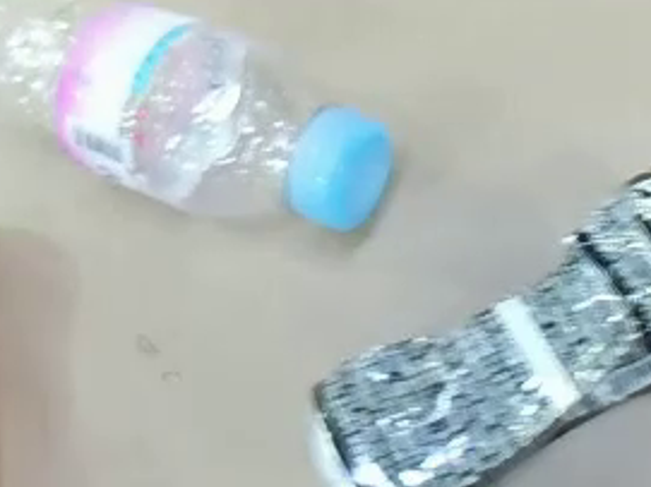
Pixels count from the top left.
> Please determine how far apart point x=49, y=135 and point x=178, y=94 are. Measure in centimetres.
~6.7 cm.
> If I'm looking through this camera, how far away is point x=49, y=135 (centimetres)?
~28.1 cm.
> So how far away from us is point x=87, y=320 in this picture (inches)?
~11.1 in.
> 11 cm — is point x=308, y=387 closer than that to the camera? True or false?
False.
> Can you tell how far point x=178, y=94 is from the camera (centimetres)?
~23.8 cm.
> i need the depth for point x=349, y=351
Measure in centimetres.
~25.1 cm.
